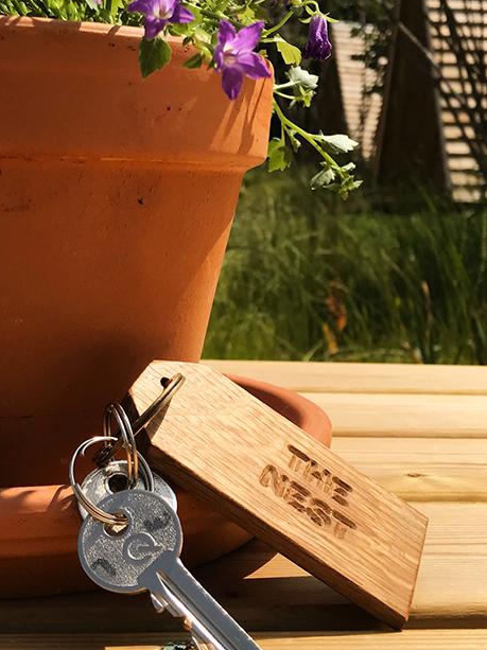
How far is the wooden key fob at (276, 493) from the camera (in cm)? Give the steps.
Endpoints: (132, 384), (417, 576)
Physical size ≈ 8.6 cm
Size in pixels = √((417 - 132)² + (576 - 384)²) = 344 px
Focal length ≈ 1120 px
Distance = focal length × physical size / size in pixels = 1120 × 8.6 / 344 = 28.0 cm
